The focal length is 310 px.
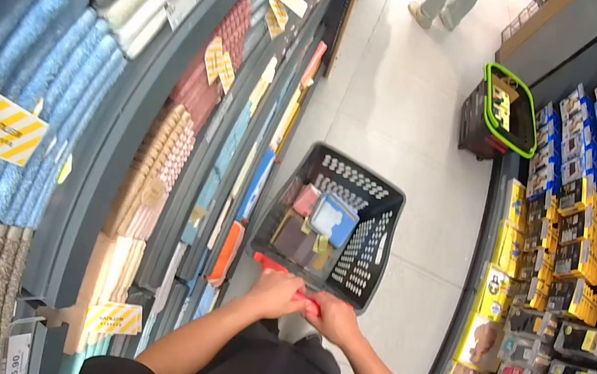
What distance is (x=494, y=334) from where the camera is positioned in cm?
143.7

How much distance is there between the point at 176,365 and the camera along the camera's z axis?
351 millimetres

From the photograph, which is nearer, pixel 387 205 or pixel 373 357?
pixel 373 357

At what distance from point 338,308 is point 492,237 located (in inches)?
61.15

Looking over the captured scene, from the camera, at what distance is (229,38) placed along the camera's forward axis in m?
0.414

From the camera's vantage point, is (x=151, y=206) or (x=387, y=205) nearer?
(x=151, y=206)

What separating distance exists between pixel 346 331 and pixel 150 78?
0.505 m

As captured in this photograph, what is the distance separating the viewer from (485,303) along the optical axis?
4.697 ft

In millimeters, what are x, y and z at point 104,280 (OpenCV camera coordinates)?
(-273, 122, 354)

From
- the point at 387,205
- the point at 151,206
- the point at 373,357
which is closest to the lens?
the point at 151,206

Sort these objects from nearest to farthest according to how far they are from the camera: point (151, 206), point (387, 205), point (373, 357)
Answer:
point (151, 206) < point (373, 357) < point (387, 205)

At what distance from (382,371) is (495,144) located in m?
1.699

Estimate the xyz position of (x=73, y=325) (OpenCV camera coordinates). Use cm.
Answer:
(-30.2, 17.2, 29.5)

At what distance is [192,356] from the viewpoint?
372mm

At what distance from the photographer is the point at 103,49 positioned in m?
0.204

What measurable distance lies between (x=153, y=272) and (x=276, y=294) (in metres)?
0.216

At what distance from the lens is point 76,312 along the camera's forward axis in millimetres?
297

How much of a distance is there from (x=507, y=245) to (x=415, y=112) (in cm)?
105.5

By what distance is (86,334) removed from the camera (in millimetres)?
319

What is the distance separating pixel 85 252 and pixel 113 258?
0.546 feet

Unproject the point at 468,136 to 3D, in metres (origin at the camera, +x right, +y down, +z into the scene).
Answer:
(1.124, -0.376, 1.809)

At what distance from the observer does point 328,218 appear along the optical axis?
1353 millimetres
